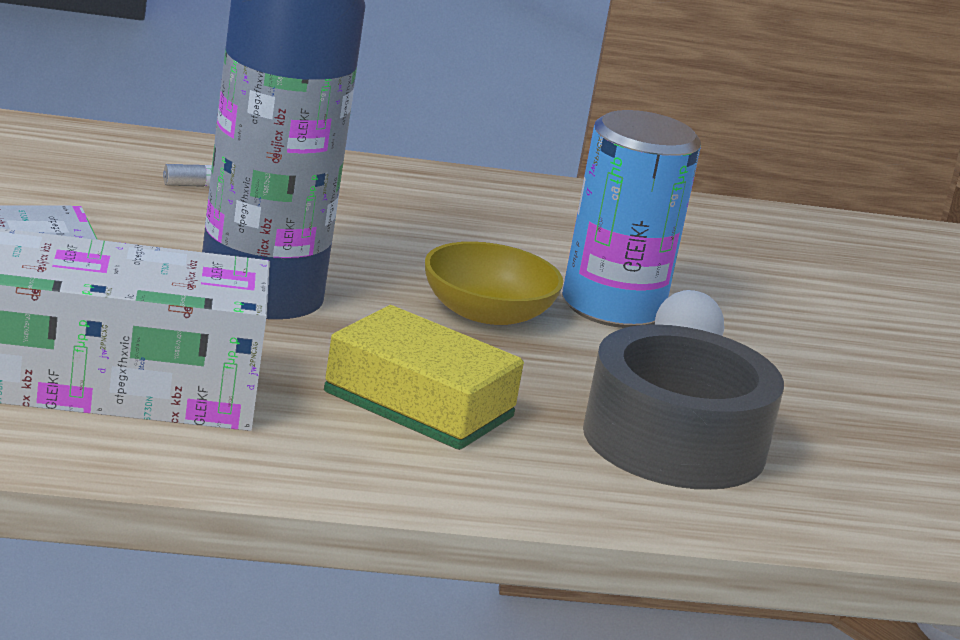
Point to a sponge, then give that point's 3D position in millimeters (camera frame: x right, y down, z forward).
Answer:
[423, 376], at (-30, 30, 1175)

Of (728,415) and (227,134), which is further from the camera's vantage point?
(227,134)

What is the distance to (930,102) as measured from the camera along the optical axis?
2.419 m

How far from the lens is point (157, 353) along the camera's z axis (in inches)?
44.76

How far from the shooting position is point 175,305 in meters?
1.126

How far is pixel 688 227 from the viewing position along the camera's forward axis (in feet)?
5.017

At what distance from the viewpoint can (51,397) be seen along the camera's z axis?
1.144 metres

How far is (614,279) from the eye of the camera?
1.339 metres

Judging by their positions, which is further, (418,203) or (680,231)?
(418,203)

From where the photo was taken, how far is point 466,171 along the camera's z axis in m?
1.559

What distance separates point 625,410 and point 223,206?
270 mm

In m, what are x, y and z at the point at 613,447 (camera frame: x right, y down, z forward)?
(0.073, 0.069, 1.189)

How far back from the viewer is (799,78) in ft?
7.852

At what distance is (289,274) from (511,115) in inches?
117.82

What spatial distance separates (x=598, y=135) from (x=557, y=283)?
9.4 cm

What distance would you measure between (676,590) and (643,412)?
0.330ft

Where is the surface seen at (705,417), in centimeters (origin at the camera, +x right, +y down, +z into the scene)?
(12.0, 5.2, 116.2)
